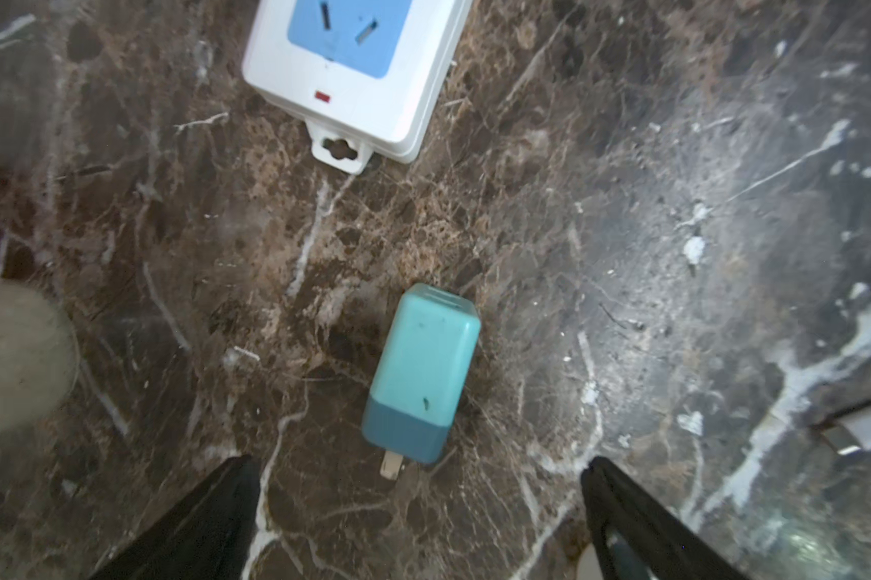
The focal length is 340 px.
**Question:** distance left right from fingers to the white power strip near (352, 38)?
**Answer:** That's 2.0 centimeters left.

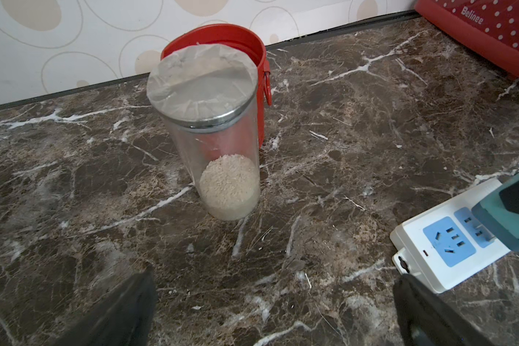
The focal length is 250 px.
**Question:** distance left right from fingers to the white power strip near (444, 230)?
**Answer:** That's 16.0 centimeters right.

